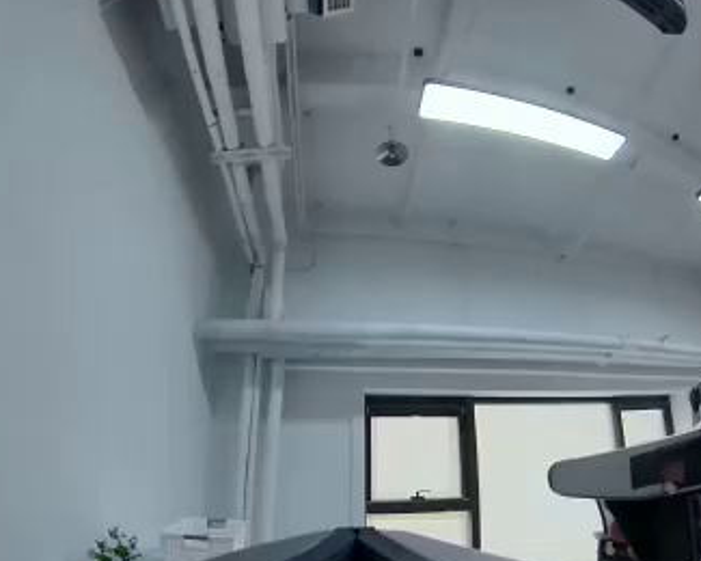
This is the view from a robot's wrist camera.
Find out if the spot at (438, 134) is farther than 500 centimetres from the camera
Nope.

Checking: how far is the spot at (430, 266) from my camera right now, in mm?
Roughly 2830 millimetres.

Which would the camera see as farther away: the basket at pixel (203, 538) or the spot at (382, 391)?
The spot at (382, 391).

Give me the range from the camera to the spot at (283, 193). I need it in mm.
Roughly 2602 millimetres.

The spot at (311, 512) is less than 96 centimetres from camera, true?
Nope.

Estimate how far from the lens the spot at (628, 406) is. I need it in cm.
Roughly 266.2 centimetres.

